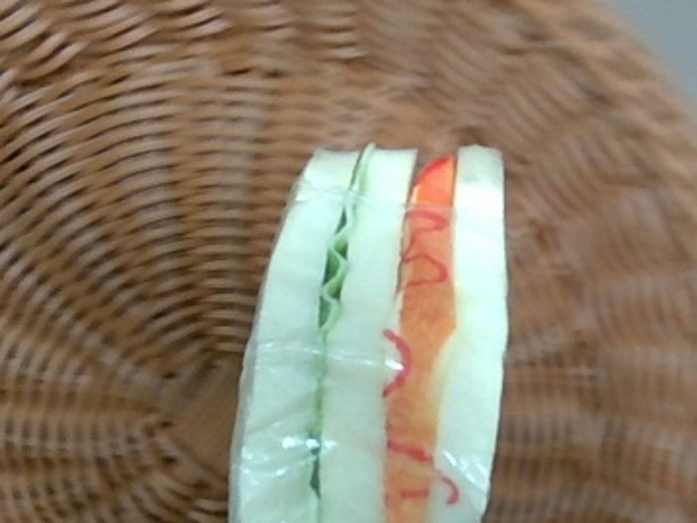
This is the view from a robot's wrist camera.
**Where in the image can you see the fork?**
Not in frame

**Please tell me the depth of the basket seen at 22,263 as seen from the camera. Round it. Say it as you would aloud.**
Twenty-three centimetres

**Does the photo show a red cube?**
No

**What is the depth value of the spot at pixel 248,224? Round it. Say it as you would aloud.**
Twenty-three centimetres

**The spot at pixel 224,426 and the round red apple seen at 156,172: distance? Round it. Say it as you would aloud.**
Can't see any round red apple

